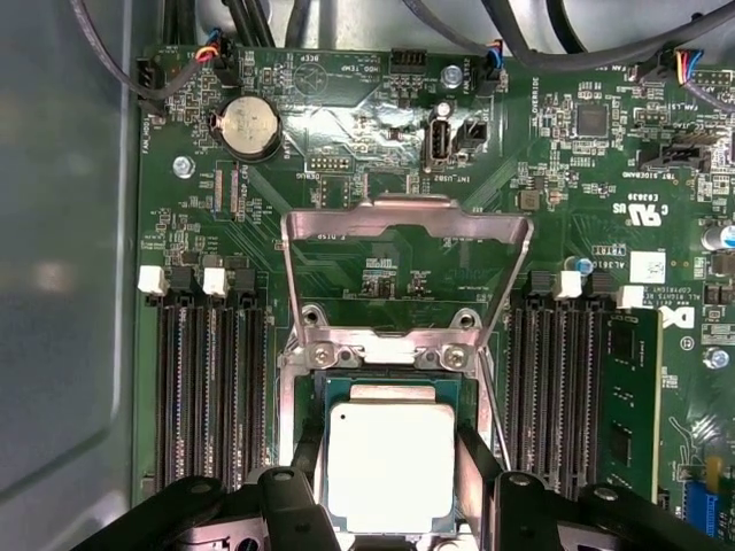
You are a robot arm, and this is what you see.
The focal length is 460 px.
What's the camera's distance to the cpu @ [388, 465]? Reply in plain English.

The cpu @ [388, 465] sits about 15.6 cm away.

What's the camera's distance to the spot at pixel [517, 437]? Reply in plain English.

The spot at pixel [517, 437] sits about 16.5 cm away.

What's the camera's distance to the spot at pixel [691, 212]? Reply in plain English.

The spot at pixel [691, 212] sits about 16.7 cm away.

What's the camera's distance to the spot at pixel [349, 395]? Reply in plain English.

The spot at pixel [349, 395] sits about 15.6 cm away.

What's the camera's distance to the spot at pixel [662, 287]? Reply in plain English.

The spot at pixel [662, 287] sits about 16.7 cm away.

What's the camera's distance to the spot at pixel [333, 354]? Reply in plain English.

The spot at pixel [333, 354] sits about 15.8 cm away.

